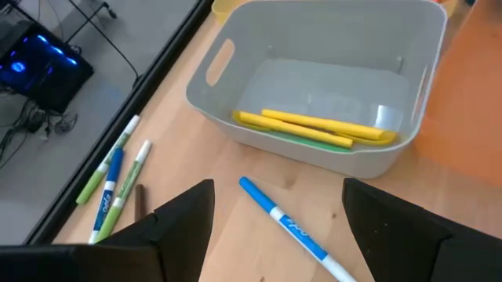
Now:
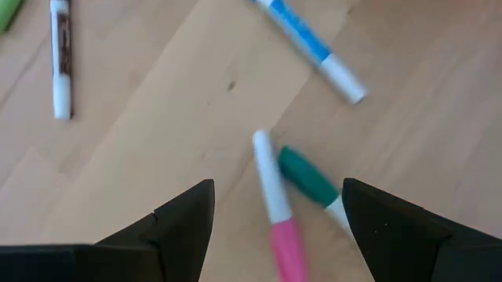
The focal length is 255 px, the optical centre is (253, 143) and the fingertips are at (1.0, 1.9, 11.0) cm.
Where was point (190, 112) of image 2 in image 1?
out of view
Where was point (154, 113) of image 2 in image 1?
out of view
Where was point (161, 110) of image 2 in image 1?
out of view
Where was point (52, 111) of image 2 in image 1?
out of view
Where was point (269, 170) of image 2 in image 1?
out of view
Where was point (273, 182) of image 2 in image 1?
out of view
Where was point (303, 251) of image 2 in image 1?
out of view
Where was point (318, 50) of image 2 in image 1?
[319, 252]
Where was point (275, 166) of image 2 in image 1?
out of view
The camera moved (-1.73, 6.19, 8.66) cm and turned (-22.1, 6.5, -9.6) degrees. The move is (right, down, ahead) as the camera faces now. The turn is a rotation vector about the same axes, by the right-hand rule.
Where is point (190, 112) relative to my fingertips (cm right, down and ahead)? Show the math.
Match in image 1: out of view, so can't triangulate
Depth by eye ≈ 15.8 cm
Right of the camera = (x − centre x) × depth / focal length = (190 − 253) × 15.8 / 255 = -3.9 cm
Down from the camera = (y − centre y) × depth / focal length = (112 − 143) × 15.8 / 255 = -1.9 cm
Offset = (right, down, depth) − fingertips = (-3.9, -1.9, 15.8) − (1.0, 1.9, 11.0) = (-4.9, -3.8, 4.8) cm
Would closing now pinch that exact spot? no
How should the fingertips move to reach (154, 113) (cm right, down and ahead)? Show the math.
Match in image 1: out of view, so can't triangulate
Depth by eye ≈ 16.2 cm
Right of the camera = (x − centre x) × depth / focal length = (154 − 253) × 16.2 / 255 = -6.3 cm
Down from the camera = (y − centre y) × depth / focal length = (113 − 143) × 16.2 / 255 = -1.9 cm
Offset = (right, down, depth) − fingertips = (-6.3, -1.9, 16.2) − (1.0, 1.9, 11.0) = (-7.3, -3.8, 5.2) cm
Would closing now pinch that exact spot? no
